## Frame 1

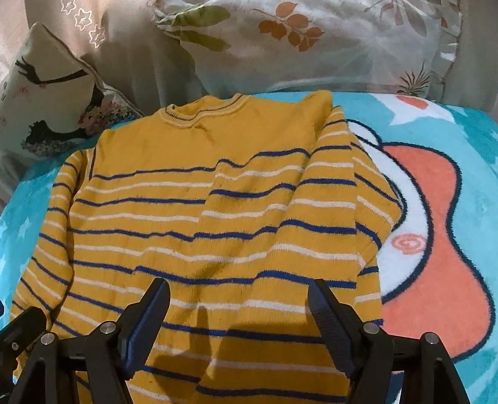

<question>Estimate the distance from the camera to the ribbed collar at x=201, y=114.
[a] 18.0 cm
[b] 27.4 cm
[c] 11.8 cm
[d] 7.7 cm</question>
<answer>b</answer>
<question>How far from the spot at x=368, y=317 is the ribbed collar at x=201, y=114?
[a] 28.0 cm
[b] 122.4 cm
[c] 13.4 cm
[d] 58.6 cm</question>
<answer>a</answer>
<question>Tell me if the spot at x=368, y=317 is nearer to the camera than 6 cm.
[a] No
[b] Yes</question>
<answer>a</answer>
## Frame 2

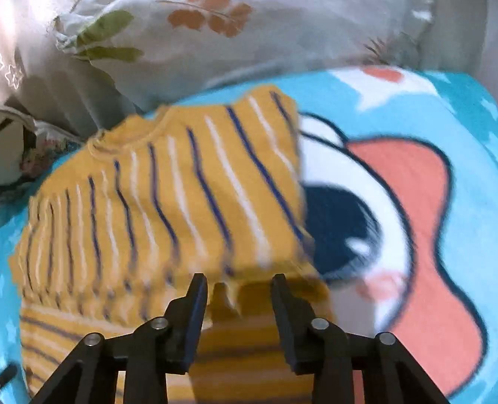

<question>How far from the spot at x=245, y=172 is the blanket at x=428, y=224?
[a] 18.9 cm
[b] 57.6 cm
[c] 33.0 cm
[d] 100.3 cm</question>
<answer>a</answer>
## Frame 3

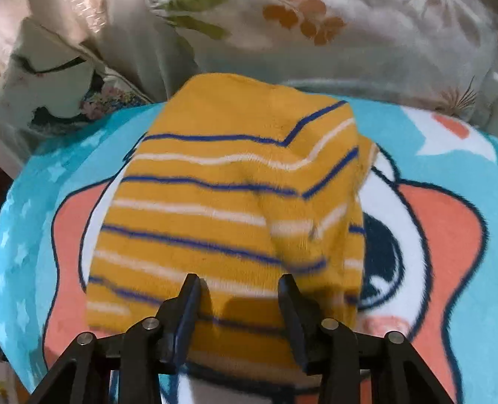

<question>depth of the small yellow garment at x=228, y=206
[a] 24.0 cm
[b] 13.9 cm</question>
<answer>b</answer>
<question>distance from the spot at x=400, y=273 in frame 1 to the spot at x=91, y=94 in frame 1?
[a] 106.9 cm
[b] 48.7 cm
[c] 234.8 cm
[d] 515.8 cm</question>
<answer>b</answer>
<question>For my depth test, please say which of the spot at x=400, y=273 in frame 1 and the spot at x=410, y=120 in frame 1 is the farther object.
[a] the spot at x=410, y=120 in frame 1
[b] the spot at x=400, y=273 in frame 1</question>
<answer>a</answer>
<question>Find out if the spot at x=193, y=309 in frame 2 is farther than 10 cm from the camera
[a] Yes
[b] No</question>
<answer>b</answer>
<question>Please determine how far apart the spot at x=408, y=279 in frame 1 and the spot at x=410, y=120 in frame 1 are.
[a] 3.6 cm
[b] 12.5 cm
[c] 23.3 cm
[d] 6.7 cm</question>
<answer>c</answer>
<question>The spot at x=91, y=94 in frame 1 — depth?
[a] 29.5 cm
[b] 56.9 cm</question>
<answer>a</answer>
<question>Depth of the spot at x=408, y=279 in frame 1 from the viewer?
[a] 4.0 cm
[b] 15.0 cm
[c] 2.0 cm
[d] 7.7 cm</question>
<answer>b</answer>
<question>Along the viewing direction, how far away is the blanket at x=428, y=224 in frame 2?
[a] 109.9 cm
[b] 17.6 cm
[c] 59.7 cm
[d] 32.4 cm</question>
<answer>b</answer>
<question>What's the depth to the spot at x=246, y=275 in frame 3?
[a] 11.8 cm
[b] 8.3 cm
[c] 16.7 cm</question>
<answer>a</answer>
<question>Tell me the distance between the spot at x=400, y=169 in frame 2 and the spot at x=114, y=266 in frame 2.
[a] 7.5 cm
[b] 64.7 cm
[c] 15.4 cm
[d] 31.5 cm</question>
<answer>d</answer>
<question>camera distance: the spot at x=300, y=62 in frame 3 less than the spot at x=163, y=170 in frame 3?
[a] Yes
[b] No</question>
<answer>b</answer>
